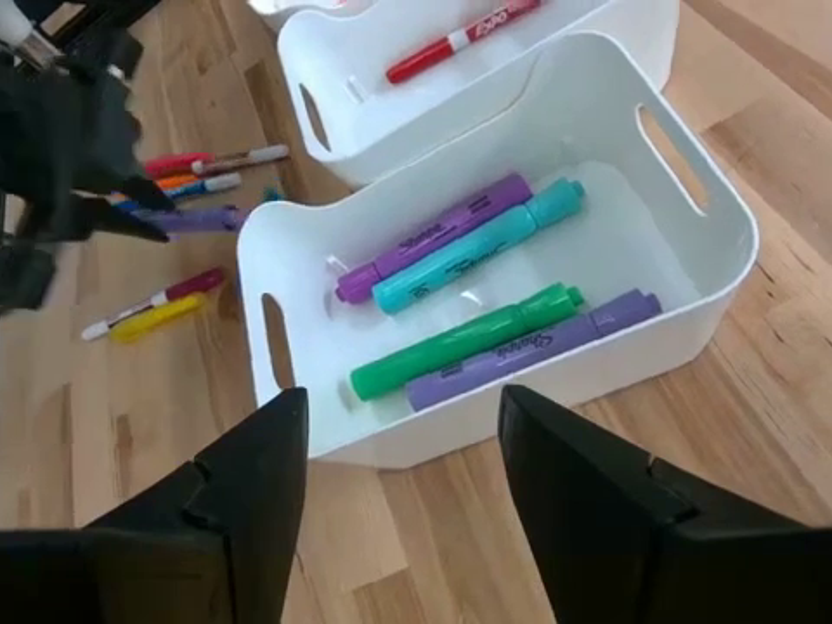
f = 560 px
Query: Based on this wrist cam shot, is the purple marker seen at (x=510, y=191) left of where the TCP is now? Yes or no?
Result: No
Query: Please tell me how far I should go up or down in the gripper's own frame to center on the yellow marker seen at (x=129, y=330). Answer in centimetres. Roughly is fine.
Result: 10 down
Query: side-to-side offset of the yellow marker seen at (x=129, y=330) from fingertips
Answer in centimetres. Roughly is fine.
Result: 18 left
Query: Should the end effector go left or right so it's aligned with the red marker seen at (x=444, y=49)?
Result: right
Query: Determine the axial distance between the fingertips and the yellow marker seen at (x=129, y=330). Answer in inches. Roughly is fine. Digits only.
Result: 11
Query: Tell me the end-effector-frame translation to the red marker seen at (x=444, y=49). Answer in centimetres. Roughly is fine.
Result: 5 right; 9 up; 31 forward
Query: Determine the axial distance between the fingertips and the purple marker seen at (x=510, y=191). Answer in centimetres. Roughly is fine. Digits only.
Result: 20
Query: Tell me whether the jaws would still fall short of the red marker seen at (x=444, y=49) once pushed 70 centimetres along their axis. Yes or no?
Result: No
